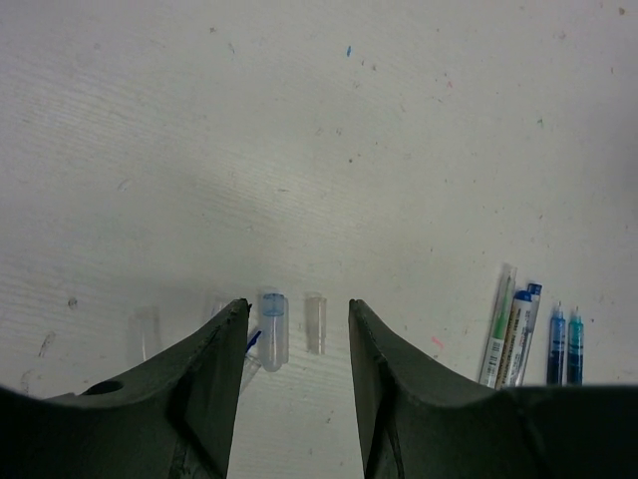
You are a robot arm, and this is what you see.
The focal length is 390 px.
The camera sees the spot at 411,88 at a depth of 24 cm.
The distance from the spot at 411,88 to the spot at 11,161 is 22 cm.
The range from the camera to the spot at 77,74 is 18 cm.
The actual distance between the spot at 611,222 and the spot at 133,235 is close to 36 cm.
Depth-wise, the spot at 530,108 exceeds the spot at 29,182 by 10 cm.
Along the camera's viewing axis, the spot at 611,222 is 32 cm out.
